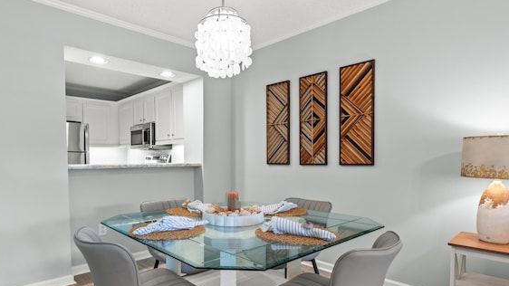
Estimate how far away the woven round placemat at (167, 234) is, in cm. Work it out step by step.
Endpoints: (128, 232), (203, 233)
True size ≈ 36.7 cm
Size in the image = √((203 − 128)² + (233 − 232)²) = 75 px
Focal length ≈ 300 px
Depth = focal length × true size / size in the image = 300 × 36.7 / 75 = 146.8 cm
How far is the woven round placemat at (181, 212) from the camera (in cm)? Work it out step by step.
Endpoints: (165, 210), (201, 214)
True size ≈ 23.8 cm
Size in the image = √((201 − 165)² + (214 − 210)²) = 36 px
Depth = focal length × true size / size in the image = 300 × 23.8 / 36 = 198.3 cm
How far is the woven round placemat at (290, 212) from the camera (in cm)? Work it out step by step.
Endpoints: (267, 215), (306, 214)
True size ≈ 25.4 cm
Size in the image = √((306 − 267)² + (215 − 214)²) = 39 px
Depth = focal length × true size / size in the image = 300 × 25.4 / 39 = 195.4 cm
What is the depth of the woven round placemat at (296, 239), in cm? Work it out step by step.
Endpoints: (255, 230), (332, 241)
True size ≈ 36.4 cm
Size in the image = √((332 − 255)² + (241 − 230)²) = 78 px
Depth = focal length × true size / size in the image = 300 × 36.4 / 78 = 140.0 cm
